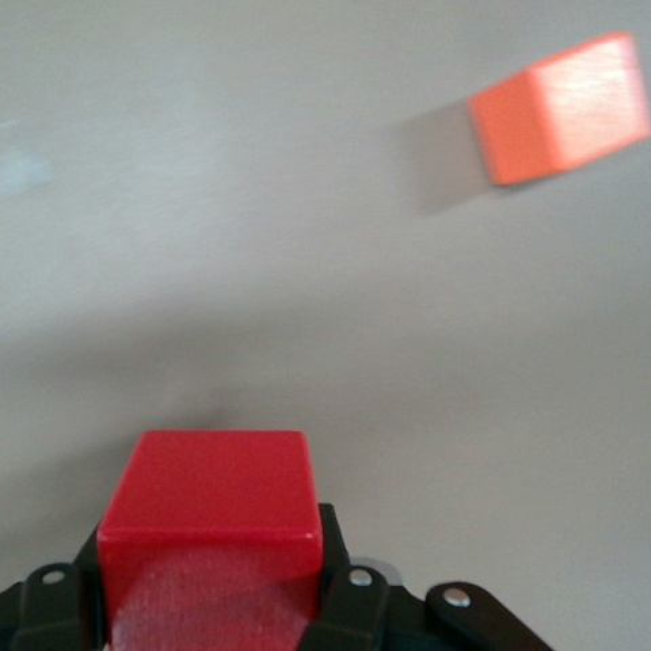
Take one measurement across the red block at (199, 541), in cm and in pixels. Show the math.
True size: about 4.9 cm
Edges: (98, 541), (322, 541)
Size in the image = 322 - 98 = 224 px
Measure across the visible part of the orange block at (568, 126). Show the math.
True size: about 5.1 cm
Edges: (542, 60), (584, 164)
Size in the image = sqrt((584 - 542)^2 + (164 - 60)^2) = 112 px
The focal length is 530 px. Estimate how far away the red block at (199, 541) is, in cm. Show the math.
Depth = focal length * true size / size in the image = 530 * 4.9 / 224 = 11.6 cm
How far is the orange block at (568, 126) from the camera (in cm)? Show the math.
Depth = focal length * true size / size in the image = 530 * 5.1 / 112 = 24.1 cm
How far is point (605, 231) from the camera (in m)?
0.298
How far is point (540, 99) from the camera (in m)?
0.234
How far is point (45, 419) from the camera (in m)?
0.249
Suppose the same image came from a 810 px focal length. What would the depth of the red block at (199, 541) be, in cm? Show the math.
Depth = focal length * true size / size in the image = 810 * 4.9 / 224 = 17.7 cm
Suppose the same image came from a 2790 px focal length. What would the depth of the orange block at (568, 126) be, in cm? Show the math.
Depth = focal length * true size / size in the image = 2790 * 5.1 / 112 = 127.0 cm
